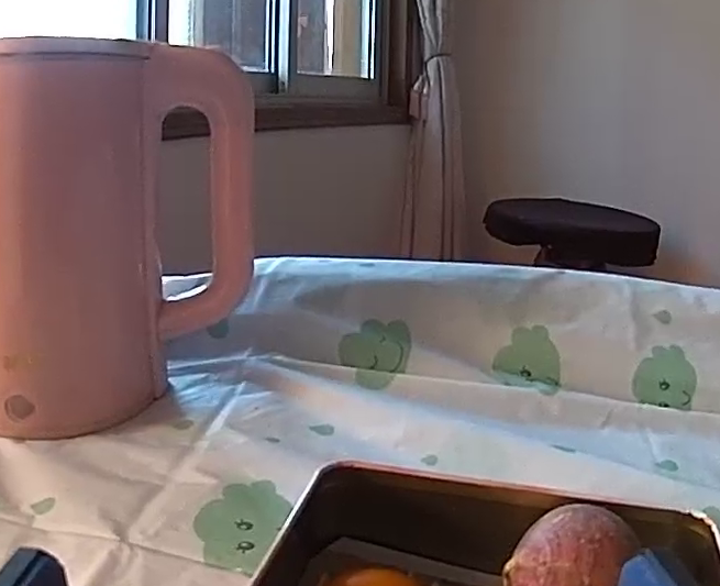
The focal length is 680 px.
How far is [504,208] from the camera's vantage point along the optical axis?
7.204 ft

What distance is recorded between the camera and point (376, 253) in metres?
2.324

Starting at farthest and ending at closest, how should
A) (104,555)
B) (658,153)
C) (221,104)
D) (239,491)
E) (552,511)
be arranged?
(658,153) > (221,104) > (239,491) > (104,555) > (552,511)

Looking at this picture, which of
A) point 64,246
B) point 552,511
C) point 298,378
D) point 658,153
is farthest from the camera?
point 658,153

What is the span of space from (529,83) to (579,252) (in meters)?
0.807

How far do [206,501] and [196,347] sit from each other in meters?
0.168

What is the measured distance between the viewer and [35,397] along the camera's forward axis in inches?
12.85

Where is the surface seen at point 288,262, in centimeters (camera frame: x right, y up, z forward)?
(-5.1, 2.2, 48.2)

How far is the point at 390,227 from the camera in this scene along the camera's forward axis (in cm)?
238.4

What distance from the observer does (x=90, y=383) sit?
342mm

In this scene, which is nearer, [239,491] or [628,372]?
[239,491]

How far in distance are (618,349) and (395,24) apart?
211.5 cm

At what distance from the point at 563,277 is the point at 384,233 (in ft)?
6.272

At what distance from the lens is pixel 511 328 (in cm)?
42.4

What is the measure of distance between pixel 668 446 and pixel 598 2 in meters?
2.385

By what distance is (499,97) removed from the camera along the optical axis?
99.62 inches

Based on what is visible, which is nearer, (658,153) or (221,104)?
(221,104)

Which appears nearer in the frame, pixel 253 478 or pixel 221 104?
pixel 253 478

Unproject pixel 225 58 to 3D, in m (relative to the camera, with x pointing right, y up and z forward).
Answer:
(-0.072, 0.129, 0.348)

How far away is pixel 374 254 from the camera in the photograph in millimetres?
2323

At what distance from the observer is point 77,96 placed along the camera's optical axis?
30.8cm

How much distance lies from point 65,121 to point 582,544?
0.296m

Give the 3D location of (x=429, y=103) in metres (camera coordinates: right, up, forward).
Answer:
(0.247, 0.676, 2.327)
